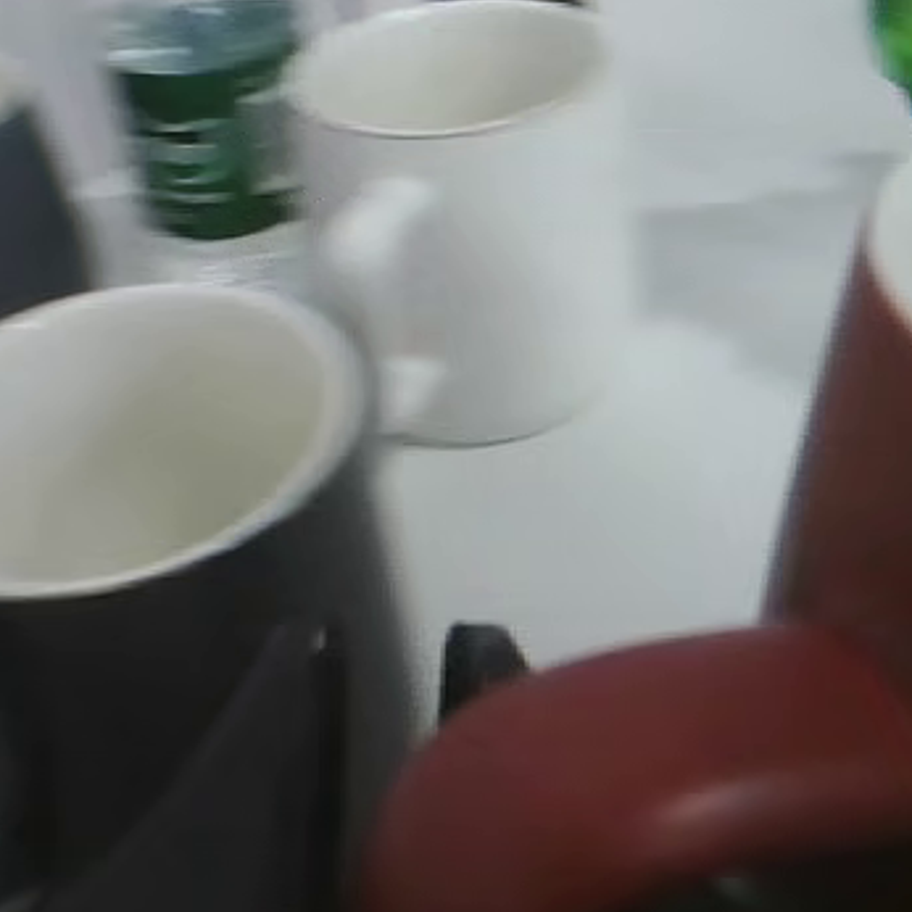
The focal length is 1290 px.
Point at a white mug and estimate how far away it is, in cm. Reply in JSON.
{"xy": [428, 188], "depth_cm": 27.8}
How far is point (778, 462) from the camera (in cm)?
30.6
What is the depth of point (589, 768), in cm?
6.9
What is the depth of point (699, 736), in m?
0.070
